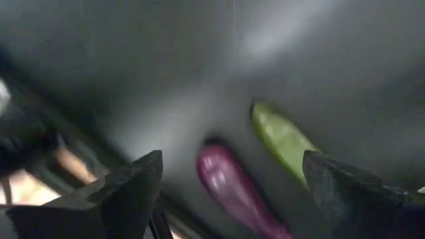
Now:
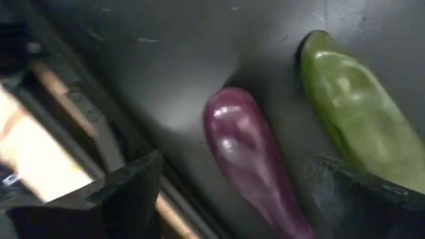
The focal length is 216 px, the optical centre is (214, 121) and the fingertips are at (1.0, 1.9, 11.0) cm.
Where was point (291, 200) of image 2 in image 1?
[266, 212]
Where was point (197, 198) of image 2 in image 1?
[195, 222]
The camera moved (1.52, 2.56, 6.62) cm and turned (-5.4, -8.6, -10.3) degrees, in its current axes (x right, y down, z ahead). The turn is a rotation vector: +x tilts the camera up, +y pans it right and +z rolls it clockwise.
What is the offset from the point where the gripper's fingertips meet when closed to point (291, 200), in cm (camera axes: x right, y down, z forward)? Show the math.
Match in image 1: (266, 212)
Lens distortion: small
Corrected for the turn = (266, 212) rotated by (5.4, 8.6, 10.3) degrees = (283, 203)
Parallax in x = 283 - 291 = -8 px, too small to triangulate
Depth by eye ~ 15.3 cm
Right of the camera = (x - centre x) * depth / focal length = (291 - 214) * 15.3 / 216 = 5.5 cm
Down from the camera = (y - centre y) * depth / focal length = (200 - 121) * 15.3 / 216 = 5.6 cm
Offset = (right, down, depth) - fingertips = (5.5, 5.6, 15.3) - (1.0, 1.9, 11.0) = (4.5, 3.7, 4.3) cm
If I closed now, would that point be between the fingertips? no
